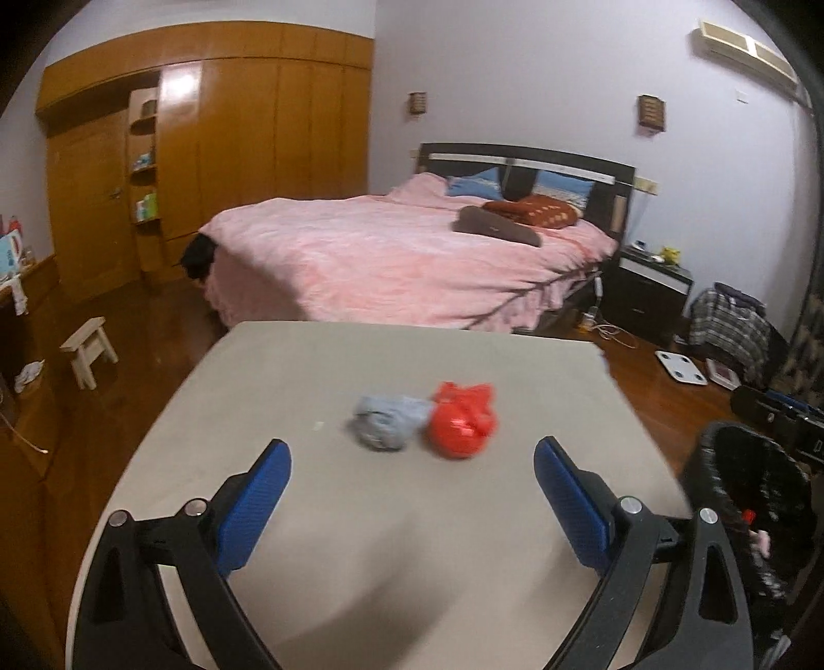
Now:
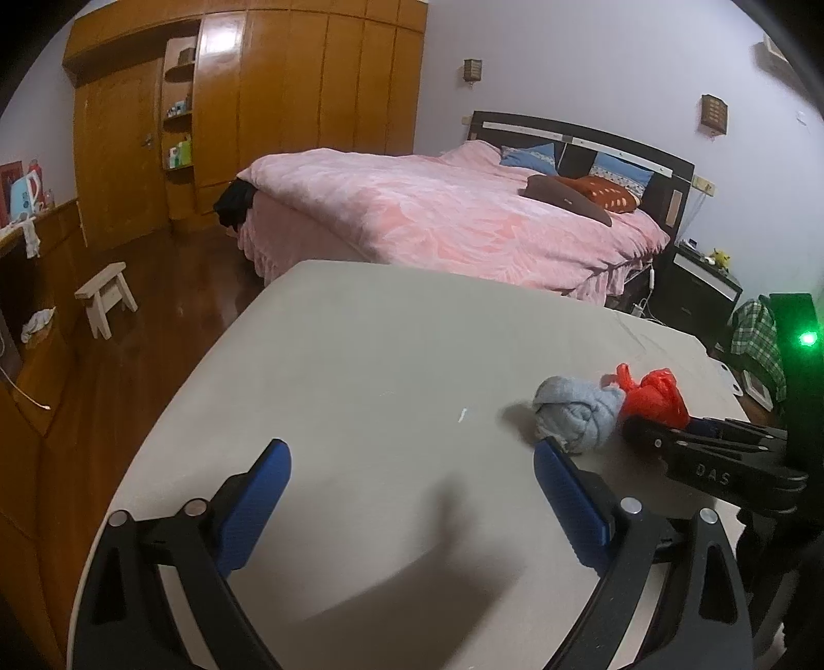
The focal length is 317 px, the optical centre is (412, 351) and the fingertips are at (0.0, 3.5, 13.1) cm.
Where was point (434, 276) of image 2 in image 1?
[342, 325]
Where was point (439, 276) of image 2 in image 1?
[345, 325]
